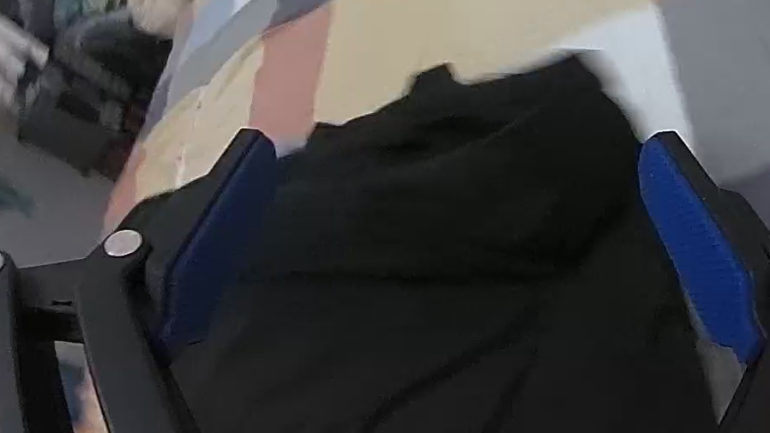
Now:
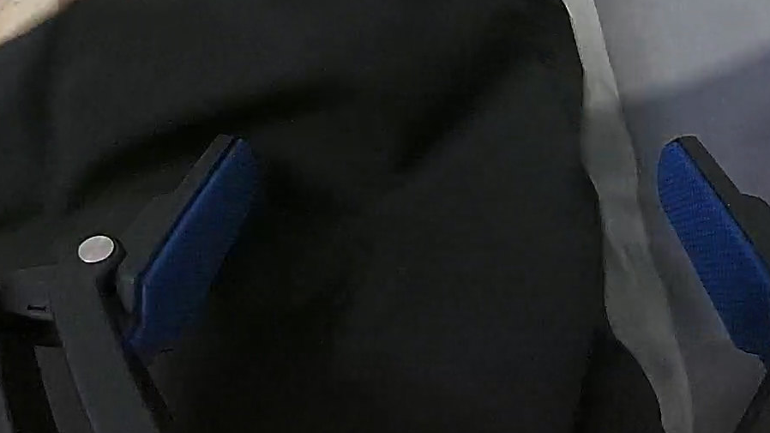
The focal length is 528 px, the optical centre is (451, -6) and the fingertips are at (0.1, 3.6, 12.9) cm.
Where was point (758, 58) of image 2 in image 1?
out of view
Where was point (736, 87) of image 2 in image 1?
[767, 180]
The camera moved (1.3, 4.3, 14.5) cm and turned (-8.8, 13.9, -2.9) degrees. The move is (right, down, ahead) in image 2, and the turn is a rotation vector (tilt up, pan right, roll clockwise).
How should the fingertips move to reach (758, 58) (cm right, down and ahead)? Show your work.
Same point in image 1: out of view, so can't triangulate
Estimated depth ≈ 18.0 cm
Right of the camera ≈ 12.0 cm
Down from the camera ≈ 2.5 cm
Offset = (right, down, depth) − fingertips = (12.0, 2.5, 18.0) − (0.1, 3.6, 12.9) = (11.9, -1.1, 5.1) cm
If I closed now, would that point be between the fingertips? no
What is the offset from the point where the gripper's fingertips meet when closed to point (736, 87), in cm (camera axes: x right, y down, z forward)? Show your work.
Same point in image 1: (767, 180)
Lens distortion: too large to triangulate
Estimated depth ≈ 18.0 cm
Right of the camera ≈ 11.0 cm
Down from the camera ≈ 3.6 cm
Offset = (right, down, depth) − fingertips = (11.0, 3.6, 18.0) − (0.1, 3.6, 12.9) = (10.9, 0.0, 5.1) cm
If I closed now, would that point be between the fingertips? no
